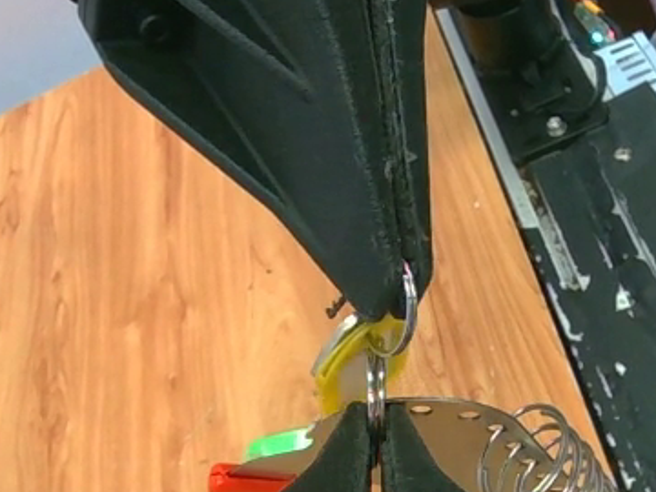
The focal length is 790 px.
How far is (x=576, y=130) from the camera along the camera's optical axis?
0.528 meters

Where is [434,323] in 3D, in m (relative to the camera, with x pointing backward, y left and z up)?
(-0.495, -0.068, -0.049)

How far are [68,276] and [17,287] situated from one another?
0.055 meters

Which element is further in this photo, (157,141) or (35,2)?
(35,2)

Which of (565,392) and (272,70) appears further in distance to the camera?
(565,392)

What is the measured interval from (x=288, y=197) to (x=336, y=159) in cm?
1.7

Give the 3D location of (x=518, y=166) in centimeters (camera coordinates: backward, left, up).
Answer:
(-53.9, -13.1, 5.4)

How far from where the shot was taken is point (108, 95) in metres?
0.803

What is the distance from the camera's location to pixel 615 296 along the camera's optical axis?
0.453 meters

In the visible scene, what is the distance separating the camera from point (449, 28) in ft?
2.111

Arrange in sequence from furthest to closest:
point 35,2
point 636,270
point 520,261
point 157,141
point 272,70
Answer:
point 35,2 → point 157,141 → point 520,261 → point 636,270 → point 272,70

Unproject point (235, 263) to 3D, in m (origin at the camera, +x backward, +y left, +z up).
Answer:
(-0.599, 0.068, -0.014)

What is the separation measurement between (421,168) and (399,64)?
1.6 centimetres

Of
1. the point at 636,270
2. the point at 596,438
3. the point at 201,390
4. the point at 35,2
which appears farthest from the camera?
the point at 35,2

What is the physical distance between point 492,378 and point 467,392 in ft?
0.057

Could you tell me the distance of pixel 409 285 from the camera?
0.411 ft

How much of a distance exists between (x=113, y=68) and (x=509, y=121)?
44.0cm

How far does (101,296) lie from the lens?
0.642 m

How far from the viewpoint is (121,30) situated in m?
0.154

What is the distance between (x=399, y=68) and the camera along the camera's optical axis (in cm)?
12.2

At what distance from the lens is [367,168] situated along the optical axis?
0.119m

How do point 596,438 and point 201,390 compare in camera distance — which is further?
point 201,390

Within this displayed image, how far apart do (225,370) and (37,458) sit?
0.518 feet
